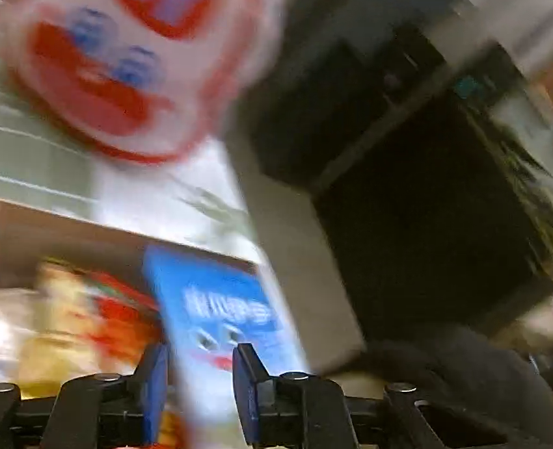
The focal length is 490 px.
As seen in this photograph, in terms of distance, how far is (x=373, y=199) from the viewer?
7.436ft

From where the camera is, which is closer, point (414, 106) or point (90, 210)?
point (90, 210)

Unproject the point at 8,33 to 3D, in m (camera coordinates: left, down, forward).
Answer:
(0.209, -0.158, 0.327)

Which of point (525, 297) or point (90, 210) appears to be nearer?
point (90, 210)

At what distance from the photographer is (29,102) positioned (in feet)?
1.195

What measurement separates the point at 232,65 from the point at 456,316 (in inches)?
68.74

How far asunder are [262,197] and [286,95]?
0.540 meters

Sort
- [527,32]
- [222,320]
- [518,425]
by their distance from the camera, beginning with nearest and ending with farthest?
[222,320] → [518,425] → [527,32]

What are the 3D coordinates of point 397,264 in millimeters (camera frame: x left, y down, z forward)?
(-538, 170, 2100)

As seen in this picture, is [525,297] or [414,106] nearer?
[525,297]

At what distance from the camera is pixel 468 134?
1955 mm

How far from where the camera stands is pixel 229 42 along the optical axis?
0.355 meters

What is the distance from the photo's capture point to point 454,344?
24.35 inches

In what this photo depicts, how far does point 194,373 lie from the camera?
0.806 ft

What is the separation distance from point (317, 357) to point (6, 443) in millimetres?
1831

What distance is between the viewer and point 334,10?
9.413 feet

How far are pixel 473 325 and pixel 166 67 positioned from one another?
1791 mm

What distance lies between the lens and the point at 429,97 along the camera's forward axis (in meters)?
2.126

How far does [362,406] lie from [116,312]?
0.190 meters

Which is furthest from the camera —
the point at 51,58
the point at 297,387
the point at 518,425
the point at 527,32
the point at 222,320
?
the point at 527,32

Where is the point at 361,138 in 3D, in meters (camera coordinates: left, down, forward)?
(-0.422, -0.421, 2.344)

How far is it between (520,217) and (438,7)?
48.01 inches

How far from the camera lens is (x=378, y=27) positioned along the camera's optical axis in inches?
101.64
